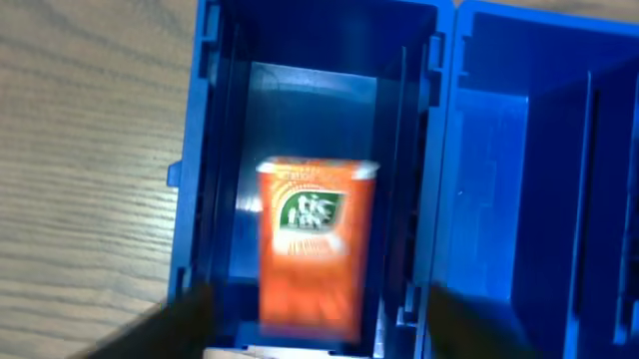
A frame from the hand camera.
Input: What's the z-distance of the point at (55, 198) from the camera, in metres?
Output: 0.193
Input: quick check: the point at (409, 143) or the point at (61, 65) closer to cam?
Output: point at (409, 143)
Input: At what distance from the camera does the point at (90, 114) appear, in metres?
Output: 0.195
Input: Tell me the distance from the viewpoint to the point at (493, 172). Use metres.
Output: 0.205
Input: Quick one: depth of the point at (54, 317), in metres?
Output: 0.191
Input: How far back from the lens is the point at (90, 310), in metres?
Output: 0.193
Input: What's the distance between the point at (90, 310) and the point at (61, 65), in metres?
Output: 0.149
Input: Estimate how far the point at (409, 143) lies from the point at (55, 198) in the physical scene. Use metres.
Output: 0.205
